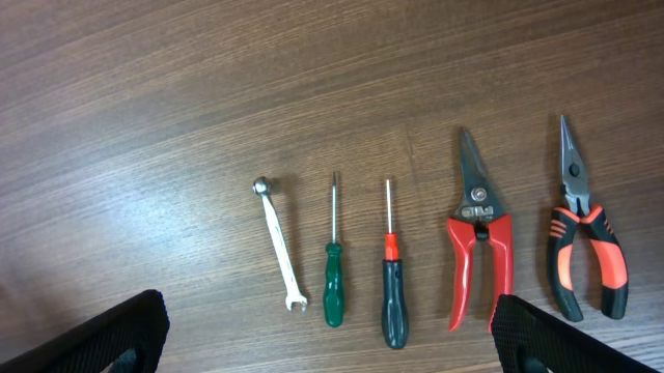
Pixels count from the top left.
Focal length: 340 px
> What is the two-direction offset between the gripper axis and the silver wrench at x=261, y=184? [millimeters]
59 mm to the left; 49 mm down
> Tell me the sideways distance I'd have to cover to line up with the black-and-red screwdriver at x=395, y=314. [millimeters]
56 mm to the right
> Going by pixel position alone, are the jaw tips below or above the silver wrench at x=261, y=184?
below
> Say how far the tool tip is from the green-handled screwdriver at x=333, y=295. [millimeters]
209 mm
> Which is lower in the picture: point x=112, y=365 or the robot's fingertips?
point x=112, y=365
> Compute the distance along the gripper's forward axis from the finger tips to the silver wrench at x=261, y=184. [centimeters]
19.1 cm
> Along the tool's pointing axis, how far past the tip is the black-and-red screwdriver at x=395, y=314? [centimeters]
14.2 cm
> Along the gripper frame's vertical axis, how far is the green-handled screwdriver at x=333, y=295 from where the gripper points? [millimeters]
139 mm down
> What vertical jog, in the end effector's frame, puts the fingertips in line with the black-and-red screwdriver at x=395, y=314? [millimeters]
147 mm down
